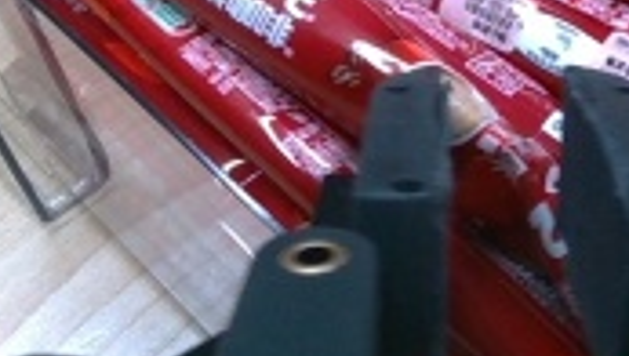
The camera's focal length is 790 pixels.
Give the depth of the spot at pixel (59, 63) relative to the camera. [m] 0.155
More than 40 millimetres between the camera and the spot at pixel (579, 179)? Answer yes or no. Yes
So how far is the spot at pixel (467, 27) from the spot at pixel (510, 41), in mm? 9
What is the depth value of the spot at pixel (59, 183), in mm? 214
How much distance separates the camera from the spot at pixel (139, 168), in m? 0.153
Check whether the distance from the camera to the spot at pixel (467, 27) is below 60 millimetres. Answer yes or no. No
